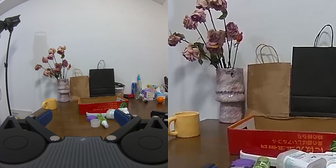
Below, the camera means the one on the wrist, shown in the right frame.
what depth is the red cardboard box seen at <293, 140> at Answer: That's 56.0 centimeters.
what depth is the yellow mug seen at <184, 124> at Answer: That's 79.8 centimeters.
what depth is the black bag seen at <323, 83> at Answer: That's 90.9 centimeters.
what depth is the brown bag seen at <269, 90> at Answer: That's 103.1 centimeters.
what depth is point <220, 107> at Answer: That's 108.4 centimeters.
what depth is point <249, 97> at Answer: That's 108.2 centimeters.
